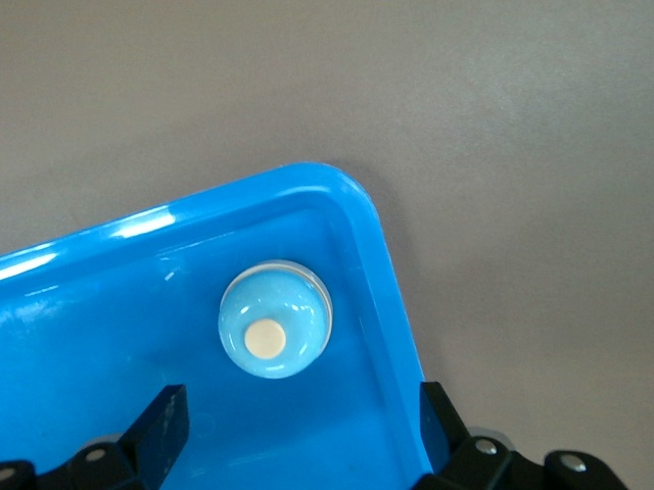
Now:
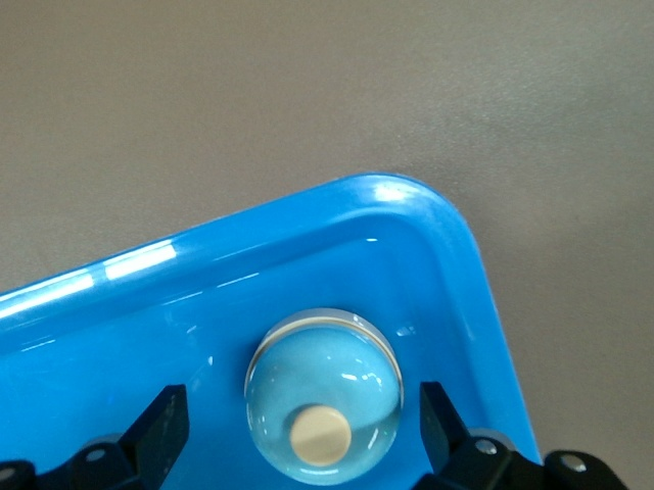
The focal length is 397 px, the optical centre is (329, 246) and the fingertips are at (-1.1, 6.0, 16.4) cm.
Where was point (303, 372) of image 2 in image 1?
[257, 299]
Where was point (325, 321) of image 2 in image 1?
[277, 267]
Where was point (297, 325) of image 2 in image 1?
[257, 269]
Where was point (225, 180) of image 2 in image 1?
[208, 164]
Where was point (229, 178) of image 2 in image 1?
[211, 162]
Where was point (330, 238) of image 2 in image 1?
[280, 208]
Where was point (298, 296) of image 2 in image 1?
[261, 250]
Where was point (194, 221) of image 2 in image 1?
[185, 192]
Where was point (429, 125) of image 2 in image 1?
[357, 127]
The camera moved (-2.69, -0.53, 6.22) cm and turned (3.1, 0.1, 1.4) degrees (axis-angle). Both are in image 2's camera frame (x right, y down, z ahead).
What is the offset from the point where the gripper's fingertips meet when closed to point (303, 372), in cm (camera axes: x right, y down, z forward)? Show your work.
Same point in image 1: (257, 299)
Lens distortion: small
Corrected for the turn = (257, 299) rotated by (-3.1, -0.1, -1.4) degrees = (257, 323)
Parallax in y = 323 - 372 = -49 px
Pixels from centre = 323 - 246 = 77 px
Depth = (focal length * move down - pixels from centre * move ahead) / parallax = (397 * (-0.53) - 77 * 6.22) / (-49) = (-210.41 - 478.94) / (-49) = -689.35 / (-49) = 14.1 cm
Right of the camera = (x - centre x) * depth / focal length = (303 - 329) * 14.1 / 397 = -0.9 cm
Down from the camera = (y - centre y) * depth / focal length = (372 - 246) * 14.1 / 397 = 4.5 cm
Offset = (right, down, depth) - fingertips = (-0.9, 4.5, 14.1) - (-1.1, 6.0, 16.4) = (0.2, -1.5, -2.3) cm
Between the fingers? maybe
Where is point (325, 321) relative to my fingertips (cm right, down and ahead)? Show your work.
Same point in image 1: (277, 267)
Lens distortion: small
Corrected for the turn = (277, 267) rotated by (-3.1, -0.1, -1.4) degrees = (277, 290)
Parallax in x = 277 - 325 = -48 px
Pixels from centre = 277 - 329 = -52 px
Depth = (focal length * move right - pixels from centre * move ahead) / parallax = (397 * (-2.69) - (-52) * 6.22) / (-48) = (-1067.93 - (-323.44)) / (-48) = -744.49 / (-48) = 15.5 cm
Right of the camera = (x - centre x) * depth / focal length = (325 - 329) * 15.5 / 397 = -0.2 cm
Down from the camera = (y - centre y) * depth / focal length = (321 - 246) * 15.5 / 397 = 2.9 cm
Offset = (right, down, depth) - fingertips = (-0.2, 2.9, 15.5) - (-1.1, 6.0, 16.4) = (0.9, -3.1, -0.9) cm
Between the fingers? no
